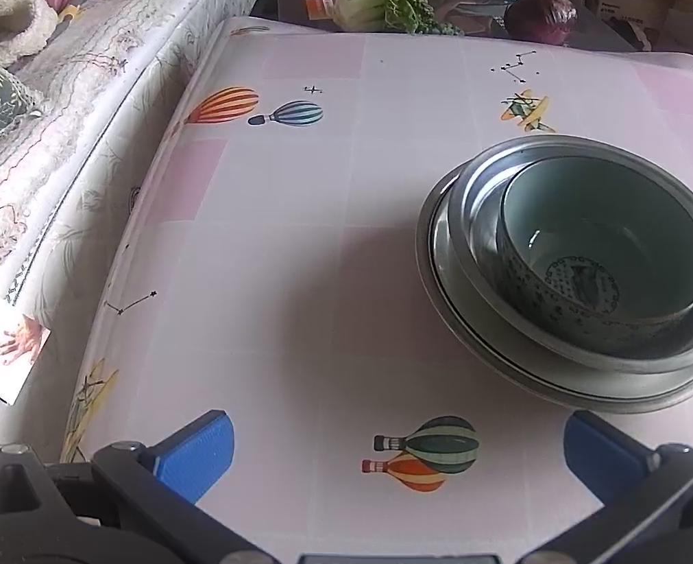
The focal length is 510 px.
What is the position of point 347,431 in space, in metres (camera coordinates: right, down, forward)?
(0.000, 0.073, 0.244)

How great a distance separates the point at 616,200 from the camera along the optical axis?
263 mm

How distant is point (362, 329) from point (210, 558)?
22.2cm

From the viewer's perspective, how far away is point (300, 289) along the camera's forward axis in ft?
0.985

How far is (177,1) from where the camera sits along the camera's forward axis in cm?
59.6

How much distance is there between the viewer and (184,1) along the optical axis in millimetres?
608

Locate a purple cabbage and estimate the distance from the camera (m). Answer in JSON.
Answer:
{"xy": [539, 14], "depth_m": 0.570}

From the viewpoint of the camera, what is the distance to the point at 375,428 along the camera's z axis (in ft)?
0.802

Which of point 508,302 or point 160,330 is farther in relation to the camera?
point 160,330

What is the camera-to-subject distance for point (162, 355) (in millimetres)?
274

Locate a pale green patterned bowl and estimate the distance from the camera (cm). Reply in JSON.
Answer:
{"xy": [604, 267], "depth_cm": 27.4}

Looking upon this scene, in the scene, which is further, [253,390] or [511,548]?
[253,390]

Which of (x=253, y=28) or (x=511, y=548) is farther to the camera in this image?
(x=253, y=28)

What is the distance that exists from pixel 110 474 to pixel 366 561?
51mm

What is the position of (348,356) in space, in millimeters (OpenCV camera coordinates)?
(1, 40, 271)

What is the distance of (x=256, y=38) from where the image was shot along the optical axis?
53.2 centimetres

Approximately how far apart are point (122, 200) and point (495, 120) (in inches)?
15.30

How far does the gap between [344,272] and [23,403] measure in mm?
261

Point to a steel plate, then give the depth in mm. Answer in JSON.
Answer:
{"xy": [443, 281], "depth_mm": 246}

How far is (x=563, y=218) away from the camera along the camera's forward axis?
273 millimetres
